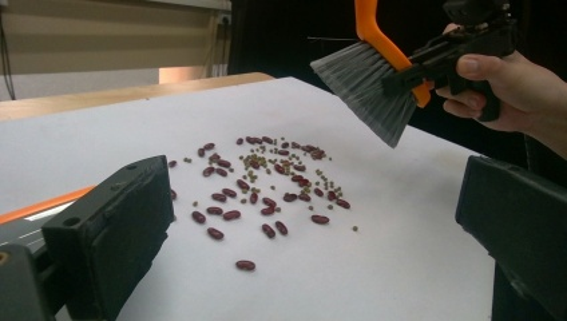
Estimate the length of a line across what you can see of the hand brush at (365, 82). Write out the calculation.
Physical span ≈ 7.5 cm
Edges: (345, 103), (398, 50)
Span in the image = √((398 − 345)² + (103 − 50)²) = 75 px
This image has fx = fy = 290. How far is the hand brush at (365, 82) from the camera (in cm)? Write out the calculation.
Distance = focal length × physical span / span in the image = 290 × 7.5 / 75 = 29.0 cm
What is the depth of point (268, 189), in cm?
32.2
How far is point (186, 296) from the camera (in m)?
0.198
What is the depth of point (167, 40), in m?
1.637
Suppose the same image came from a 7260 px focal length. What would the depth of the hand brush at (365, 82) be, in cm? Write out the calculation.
Distance = focal length × physical span / span in the image = 7260 × 7.5 / 75 = 726.0 cm
